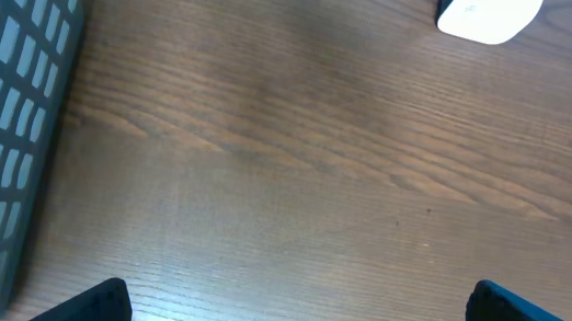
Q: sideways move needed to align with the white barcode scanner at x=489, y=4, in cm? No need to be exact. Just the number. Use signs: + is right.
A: 19
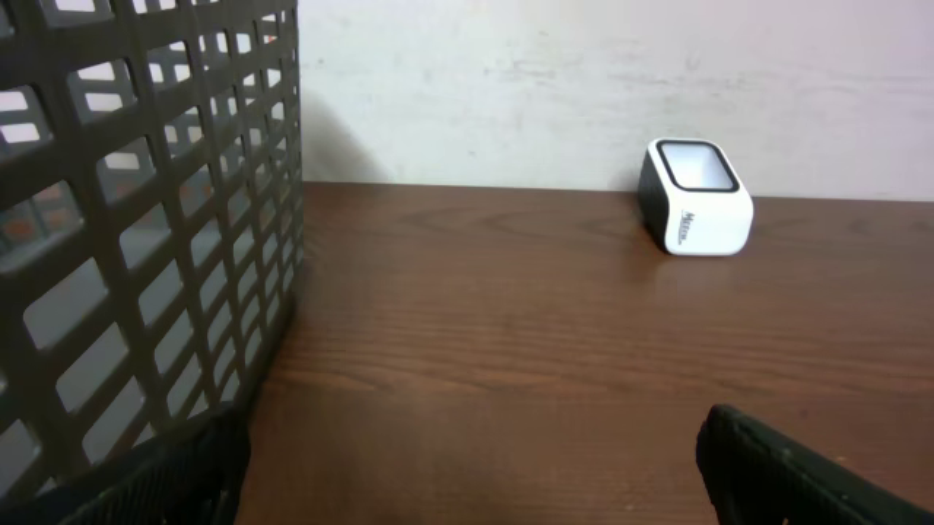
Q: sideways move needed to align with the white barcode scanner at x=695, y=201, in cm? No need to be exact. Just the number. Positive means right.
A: 22
